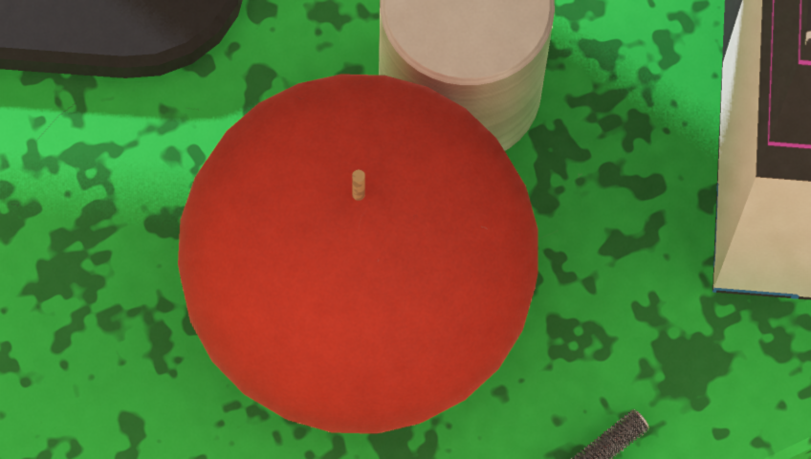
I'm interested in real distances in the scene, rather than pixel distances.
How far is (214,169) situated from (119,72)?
0.07 m

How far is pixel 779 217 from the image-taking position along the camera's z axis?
0.56 meters

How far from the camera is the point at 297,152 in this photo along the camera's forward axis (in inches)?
21.40

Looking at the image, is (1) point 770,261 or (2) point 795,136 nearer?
(2) point 795,136

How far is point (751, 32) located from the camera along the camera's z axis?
0.57 meters

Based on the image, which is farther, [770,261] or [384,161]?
[770,261]

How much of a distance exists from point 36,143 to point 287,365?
0.10m

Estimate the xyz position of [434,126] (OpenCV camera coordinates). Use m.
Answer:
(0.006, -0.021, 0.550)

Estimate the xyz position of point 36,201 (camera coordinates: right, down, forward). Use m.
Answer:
(-0.083, -0.006, 0.611)

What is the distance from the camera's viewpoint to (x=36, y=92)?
621 mm

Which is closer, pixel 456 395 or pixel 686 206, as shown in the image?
pixel 456 395

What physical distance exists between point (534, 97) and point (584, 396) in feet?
0.22

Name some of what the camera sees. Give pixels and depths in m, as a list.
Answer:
- cylinder (472, 55): 0.575 m

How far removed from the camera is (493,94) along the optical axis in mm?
580

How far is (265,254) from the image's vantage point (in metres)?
0.54

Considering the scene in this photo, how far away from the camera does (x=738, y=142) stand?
0.58 metres

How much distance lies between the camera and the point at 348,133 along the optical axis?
0.55 m
